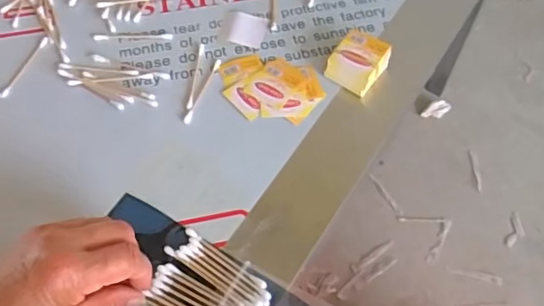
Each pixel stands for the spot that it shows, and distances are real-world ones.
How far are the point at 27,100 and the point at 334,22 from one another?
28.8 cm

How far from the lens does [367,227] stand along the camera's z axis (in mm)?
880

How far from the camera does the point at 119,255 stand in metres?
0.33

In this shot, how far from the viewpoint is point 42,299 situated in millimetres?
299

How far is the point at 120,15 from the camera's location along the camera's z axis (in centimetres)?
51.1

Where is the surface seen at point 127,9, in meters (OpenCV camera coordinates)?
(-0.140, -0.139, 0.513)

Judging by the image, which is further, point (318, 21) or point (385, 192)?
point (385, 192)

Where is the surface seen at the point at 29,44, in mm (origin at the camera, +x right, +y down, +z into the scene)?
(-228, -102, 496)

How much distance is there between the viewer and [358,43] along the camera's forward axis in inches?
18.18

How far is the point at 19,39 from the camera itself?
0.50 m

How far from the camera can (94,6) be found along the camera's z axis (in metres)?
0.52

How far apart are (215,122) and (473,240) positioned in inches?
23.61

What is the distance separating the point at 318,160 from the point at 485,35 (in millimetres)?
851

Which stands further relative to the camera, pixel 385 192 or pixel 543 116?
pixel 543 116

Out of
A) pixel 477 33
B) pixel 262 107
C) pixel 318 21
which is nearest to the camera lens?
pixel 262 107

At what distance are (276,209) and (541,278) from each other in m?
0.63

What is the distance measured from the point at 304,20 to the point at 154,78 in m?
0.15

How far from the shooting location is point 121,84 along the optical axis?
466mm

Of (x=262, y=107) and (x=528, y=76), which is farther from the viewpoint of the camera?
(x=528, y=76)

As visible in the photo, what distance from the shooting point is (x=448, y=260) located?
2.831 ft

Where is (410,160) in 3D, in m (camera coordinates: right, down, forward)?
(0.249, 0.013, 0.950)

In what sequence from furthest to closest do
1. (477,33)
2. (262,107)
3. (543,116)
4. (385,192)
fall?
1. (477,33)
2. (543,116)
3. (385,192)
4. (262,107)

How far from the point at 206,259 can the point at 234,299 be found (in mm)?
38
